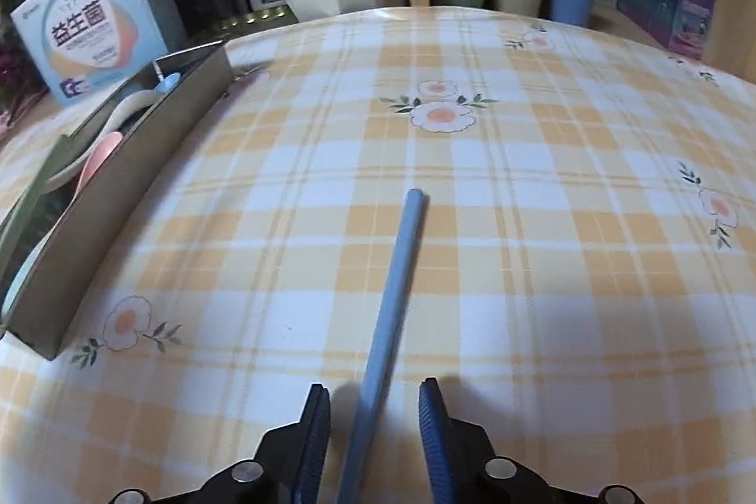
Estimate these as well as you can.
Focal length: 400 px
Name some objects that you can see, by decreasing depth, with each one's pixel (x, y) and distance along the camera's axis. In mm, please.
1. white spoon: [135, 103], 243 mm
2. pink spoon: [102, 151], 208 mm

